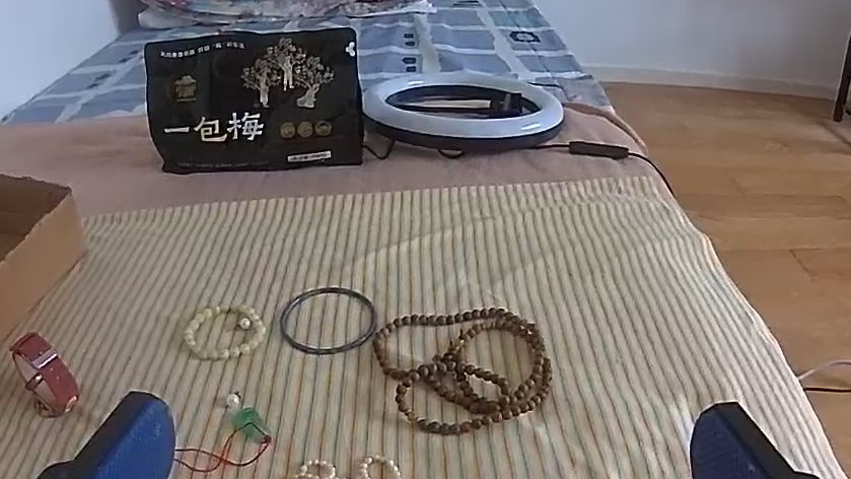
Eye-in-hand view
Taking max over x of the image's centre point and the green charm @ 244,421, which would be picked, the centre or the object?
The centre.

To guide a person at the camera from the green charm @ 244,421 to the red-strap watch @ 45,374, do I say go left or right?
Left.

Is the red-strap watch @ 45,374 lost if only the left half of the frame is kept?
No.

